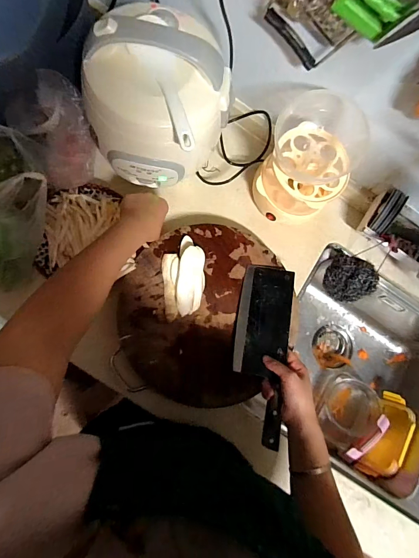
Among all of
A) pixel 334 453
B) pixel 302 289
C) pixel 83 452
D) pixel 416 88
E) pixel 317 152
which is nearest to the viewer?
pixel 83 452

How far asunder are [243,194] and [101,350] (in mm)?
410

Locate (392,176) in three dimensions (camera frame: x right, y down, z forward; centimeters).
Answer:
(34.5, -19.3, 62.4)

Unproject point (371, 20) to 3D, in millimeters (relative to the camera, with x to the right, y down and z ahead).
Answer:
(190, -304, 390)

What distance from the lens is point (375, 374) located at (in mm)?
869

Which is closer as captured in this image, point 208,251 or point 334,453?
point 208,251

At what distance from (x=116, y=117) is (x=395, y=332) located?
81.8 cm

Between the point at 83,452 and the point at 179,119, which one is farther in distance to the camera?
the point at 179,119

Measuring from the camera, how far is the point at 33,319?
367 millimetres

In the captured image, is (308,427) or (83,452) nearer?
(83,452)

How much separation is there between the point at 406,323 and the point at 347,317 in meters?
0.14

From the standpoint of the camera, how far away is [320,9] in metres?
0.43

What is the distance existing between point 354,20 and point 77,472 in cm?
56.0

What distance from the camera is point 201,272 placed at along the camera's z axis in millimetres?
580

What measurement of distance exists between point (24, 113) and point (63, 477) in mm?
470

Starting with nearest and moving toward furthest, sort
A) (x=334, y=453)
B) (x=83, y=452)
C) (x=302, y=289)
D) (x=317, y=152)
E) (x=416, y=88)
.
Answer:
(x=83, y=452) < (x=416, y=88) < (x=317, y=152) < (x=302, y=289) < (x=334, y=453)

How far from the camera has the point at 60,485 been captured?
0.25 meters

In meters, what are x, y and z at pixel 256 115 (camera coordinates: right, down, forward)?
(0.096, -0.330, 0.669)

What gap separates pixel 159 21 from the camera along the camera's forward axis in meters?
0.46

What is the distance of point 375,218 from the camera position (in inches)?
24.58

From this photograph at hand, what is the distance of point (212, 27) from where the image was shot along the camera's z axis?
55.5 cm

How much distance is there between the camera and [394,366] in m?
0.87

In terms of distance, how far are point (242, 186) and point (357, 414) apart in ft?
1.96
